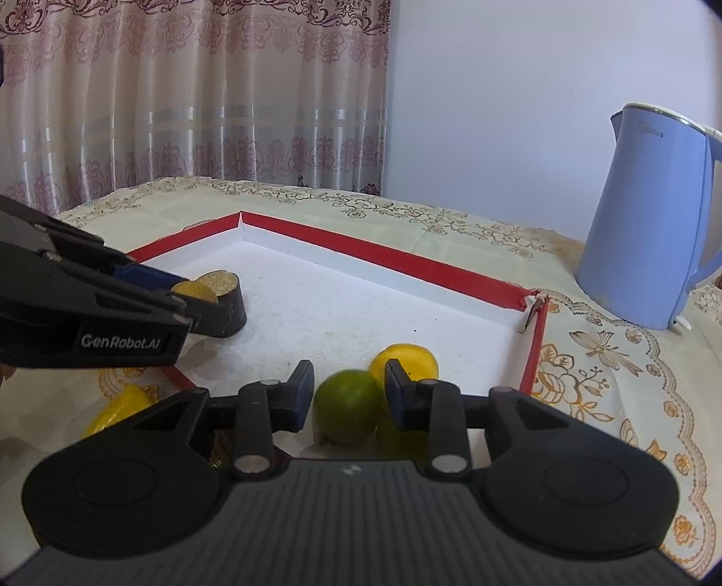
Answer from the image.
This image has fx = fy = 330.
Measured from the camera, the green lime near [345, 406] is 13 centimetres away.
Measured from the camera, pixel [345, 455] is 14 centimetres away.
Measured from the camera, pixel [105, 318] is 8 centimetres away.
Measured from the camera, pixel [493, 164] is 97 centimetres away.
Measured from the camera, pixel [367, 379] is 13 centimetres away.
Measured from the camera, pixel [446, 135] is 105 centimetres away.
